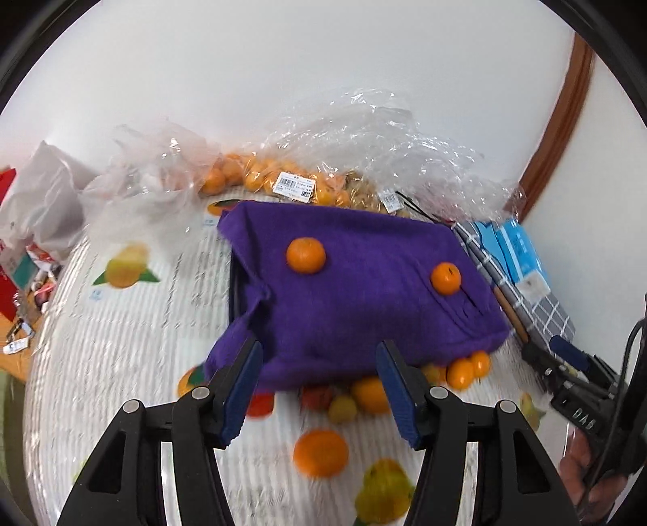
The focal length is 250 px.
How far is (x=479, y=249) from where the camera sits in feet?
1.083

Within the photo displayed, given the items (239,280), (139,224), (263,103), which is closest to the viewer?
(239,280)

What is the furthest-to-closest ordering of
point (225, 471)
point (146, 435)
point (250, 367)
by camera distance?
1. point (225, 471)
2. point (250, 367)
3. point (146, 435)

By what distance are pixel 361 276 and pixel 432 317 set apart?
0.328 feet

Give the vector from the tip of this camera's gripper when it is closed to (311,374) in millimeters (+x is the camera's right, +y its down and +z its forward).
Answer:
(-6, 34, 44)

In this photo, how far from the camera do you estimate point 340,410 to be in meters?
0.175

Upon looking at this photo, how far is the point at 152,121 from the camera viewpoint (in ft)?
0.963

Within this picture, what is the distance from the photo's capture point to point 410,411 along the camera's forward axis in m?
0.069

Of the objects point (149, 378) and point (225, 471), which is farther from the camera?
point (149, 378)

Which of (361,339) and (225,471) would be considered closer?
(225,471)

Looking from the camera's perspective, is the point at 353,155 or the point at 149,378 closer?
the point at 149,378

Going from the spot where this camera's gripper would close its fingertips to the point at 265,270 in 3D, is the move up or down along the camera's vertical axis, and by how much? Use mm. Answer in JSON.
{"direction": "up", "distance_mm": 46}

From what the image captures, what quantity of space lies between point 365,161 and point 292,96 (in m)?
0.169

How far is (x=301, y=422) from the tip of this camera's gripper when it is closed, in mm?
95

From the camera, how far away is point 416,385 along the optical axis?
0.254 ft

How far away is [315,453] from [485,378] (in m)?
0.231

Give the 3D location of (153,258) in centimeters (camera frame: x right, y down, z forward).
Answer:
(-19.1, -2.6, 23.9)

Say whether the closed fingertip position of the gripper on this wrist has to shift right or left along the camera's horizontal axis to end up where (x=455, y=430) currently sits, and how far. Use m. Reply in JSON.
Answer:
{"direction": "right", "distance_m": 0.040}

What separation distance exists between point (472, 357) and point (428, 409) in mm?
217

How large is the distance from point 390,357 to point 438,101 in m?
0.502

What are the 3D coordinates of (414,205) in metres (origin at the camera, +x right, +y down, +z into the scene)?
(0.162, -0.128, 0.390)

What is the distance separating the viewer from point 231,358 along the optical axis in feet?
0.527

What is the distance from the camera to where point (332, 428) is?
0.592 feet

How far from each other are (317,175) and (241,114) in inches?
6.89

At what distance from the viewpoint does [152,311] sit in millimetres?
202

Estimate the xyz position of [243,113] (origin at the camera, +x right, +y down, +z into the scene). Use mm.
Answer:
(-128, -279, 334)

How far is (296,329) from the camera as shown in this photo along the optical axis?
22.4 centimetres
